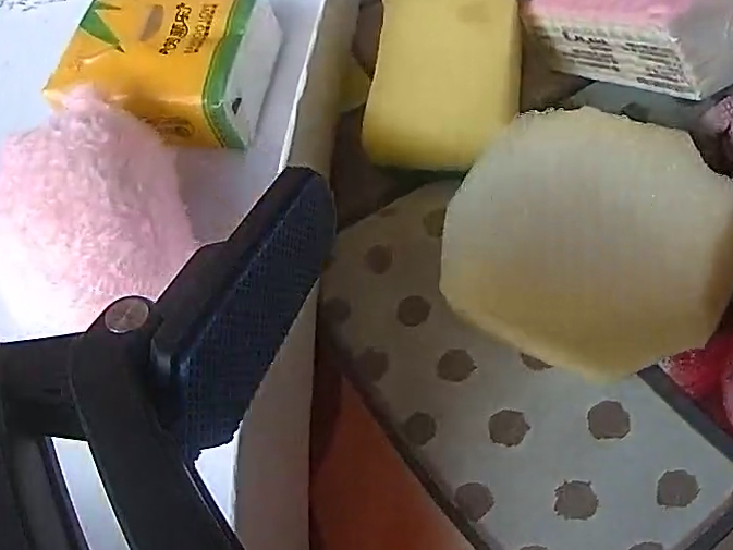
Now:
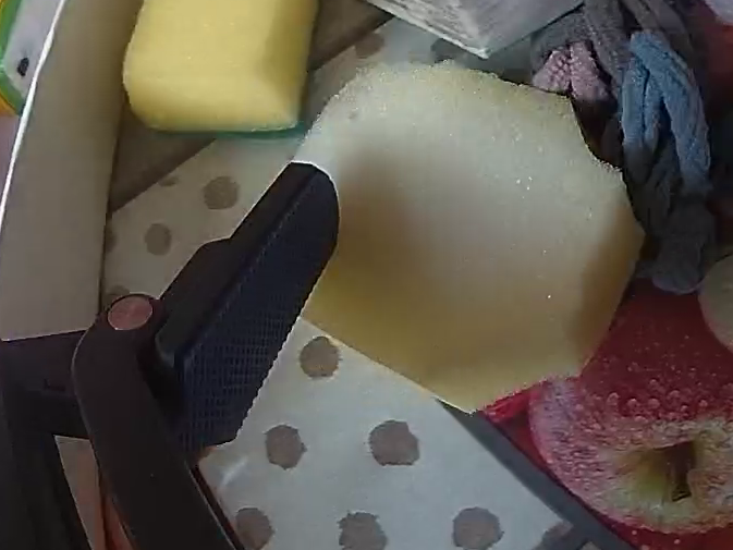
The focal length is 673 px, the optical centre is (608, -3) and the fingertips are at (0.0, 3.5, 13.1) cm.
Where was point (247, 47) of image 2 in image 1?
[471, 101]
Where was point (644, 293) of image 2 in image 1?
out of view
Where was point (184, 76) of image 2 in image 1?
[416, 122]
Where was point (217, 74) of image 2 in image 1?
[445, 122]
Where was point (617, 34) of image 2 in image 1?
out of view
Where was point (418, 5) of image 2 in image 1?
[636, 65]
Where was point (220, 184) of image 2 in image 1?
[438, 215]
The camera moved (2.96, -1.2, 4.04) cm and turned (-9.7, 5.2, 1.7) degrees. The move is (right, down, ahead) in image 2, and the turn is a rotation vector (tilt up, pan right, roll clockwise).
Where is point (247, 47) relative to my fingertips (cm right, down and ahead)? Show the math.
Match in image 1: (471, 101)
Lens distortion: too large to triangulate
Estimated depth ≈ 12.7 cm
Right of the camera ≈ -7.6 cm
Down from the camera ≈ 1.0 cm
Offset = (right, down, depth) - fingertips = (-7.6, 1.0, 12.7) - (0.0, 3.5, 13.1) = (-7.6, -2.5, -0.4) cm
Between the fingers? no
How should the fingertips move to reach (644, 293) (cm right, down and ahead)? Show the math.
Match in image 1: out of view, so can't triangulate
Estimated depth ≈ 12.3 cm
Right of the camera ≈ 0.7 cm
Down from the camera ≈ 5.8 cm
Offset = (right, down, depth) - fingertips = (0.7, 5.8, 12.3) - (0.0, 3.5, 13.1) = (0.7, 2.3, -0.8) cm
Between the fingers? no
